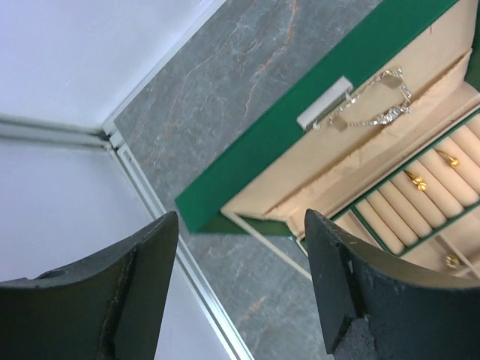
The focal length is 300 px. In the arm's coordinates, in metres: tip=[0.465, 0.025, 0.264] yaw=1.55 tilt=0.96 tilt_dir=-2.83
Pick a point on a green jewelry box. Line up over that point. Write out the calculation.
Green jewelry box: at (256, 190)
Spot straight below the gripper: (309, 201)
Error right in the image ≈ -0.026 m
Error up in the image ≈ 0.011 m
Image right, in the arm's axes = (cos(yaw), sin(yaw)) = (cos(1.55), sin(1.55)) = (0.021, 1.000)
Image up, in the arm's axes = (-sin(yaw), cos(yaw)) = (-1.000, 0.021)
Move = error right × image right + error up × image up = -0.026 × (0.021, 1.000) + 0.011 × (-1.000, 0.021) = (-0.012, -0.026) m
Goal = tip + move = (0.465, 0.025) + (-0.012, -0.026) = (0.453, -0.001) m
Distance to move = √((-0.012)² + (-0.026)²) = 0.029 m
Lined up to begin with (within 0.02 m)? 0.029 ≥ 0.02, so no
